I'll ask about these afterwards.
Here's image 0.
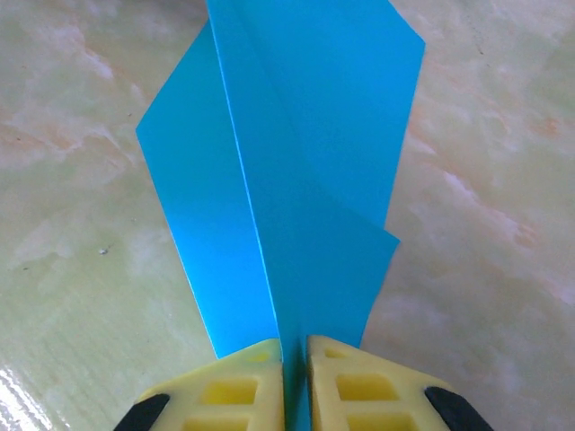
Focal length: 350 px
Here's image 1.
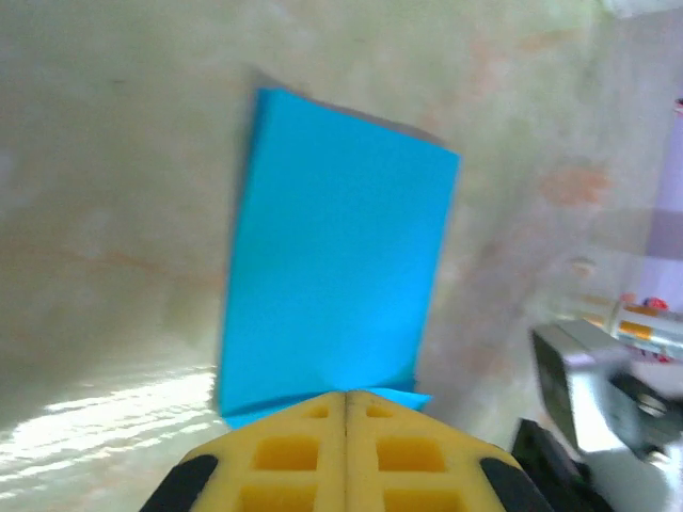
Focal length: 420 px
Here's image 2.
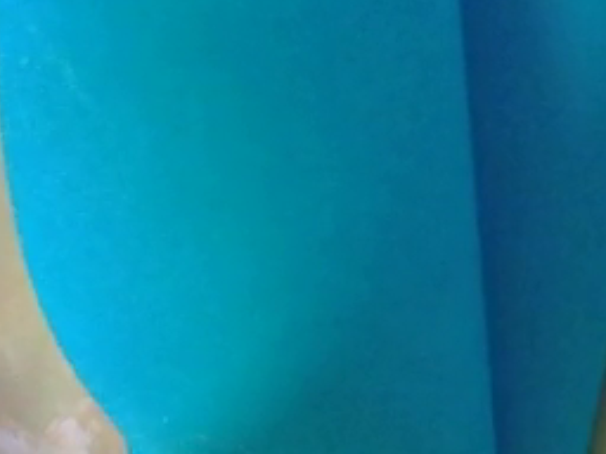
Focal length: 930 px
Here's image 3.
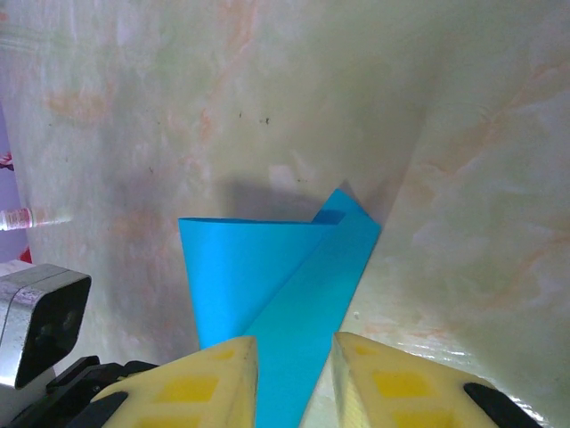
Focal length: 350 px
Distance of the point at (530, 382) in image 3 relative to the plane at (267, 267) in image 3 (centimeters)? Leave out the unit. 7.9
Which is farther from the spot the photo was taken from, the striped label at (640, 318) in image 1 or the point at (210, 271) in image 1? striped label at (640, 318) in image 1
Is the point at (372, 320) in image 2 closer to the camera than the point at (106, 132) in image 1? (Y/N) Y.
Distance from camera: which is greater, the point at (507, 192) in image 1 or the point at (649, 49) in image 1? point at (649, 49) in image 1
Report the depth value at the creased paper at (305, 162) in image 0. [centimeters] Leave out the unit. 13.1
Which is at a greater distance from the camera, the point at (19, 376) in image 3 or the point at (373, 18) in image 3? point at (19, 376) in image 3
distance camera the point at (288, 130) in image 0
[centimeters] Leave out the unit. 13.6
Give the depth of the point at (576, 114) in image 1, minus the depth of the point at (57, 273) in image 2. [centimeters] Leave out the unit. 22.5
